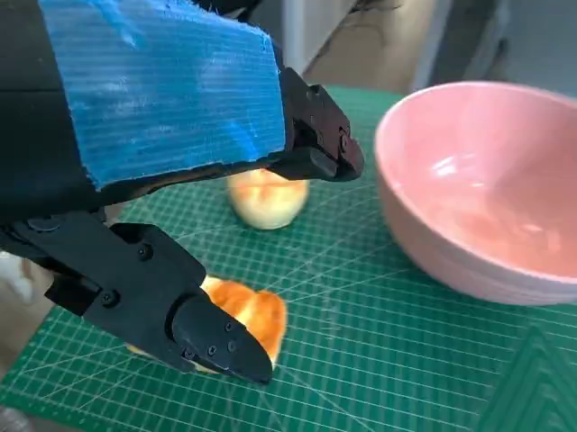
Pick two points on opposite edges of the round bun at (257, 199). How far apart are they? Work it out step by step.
Physical size ≈ 6.7 cm
Endpoints: (230, 199), (306, 199)
Size in pixels = 306 - 230 = 76 px
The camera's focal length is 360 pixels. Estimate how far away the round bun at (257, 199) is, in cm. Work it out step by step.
Depth = focal length * physical size / size in pixels = 360 * 6.7 / 76 = 31.7 cm
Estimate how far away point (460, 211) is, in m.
0.33
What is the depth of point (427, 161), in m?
0.33
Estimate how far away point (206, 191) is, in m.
0.36
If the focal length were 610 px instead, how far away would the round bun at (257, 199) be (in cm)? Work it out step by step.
Depth = focal length * physical size / size in pixels = 610 * 6.7 / 76 = 53.8 cm
